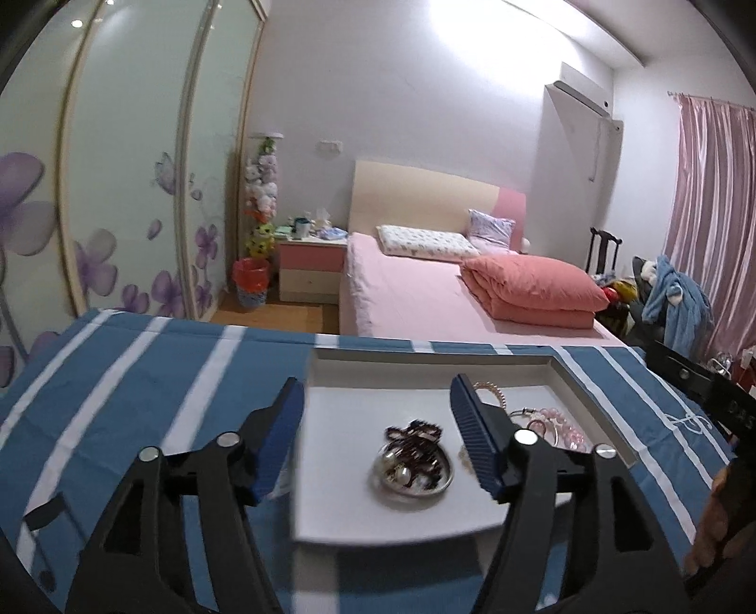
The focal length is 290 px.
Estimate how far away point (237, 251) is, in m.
2.05
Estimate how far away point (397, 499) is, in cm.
18.9
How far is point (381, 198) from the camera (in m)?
2.02
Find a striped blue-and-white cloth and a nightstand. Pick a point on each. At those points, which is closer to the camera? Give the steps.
Striped blue-and-white cloth: at (195, 365), depth ≈ 28.4 cm
Nightstand: at (311, 263), depth ≈ 188.1 cm
Comparison: 28.4 < 188.1
Closer: striped blue-and-white cloth
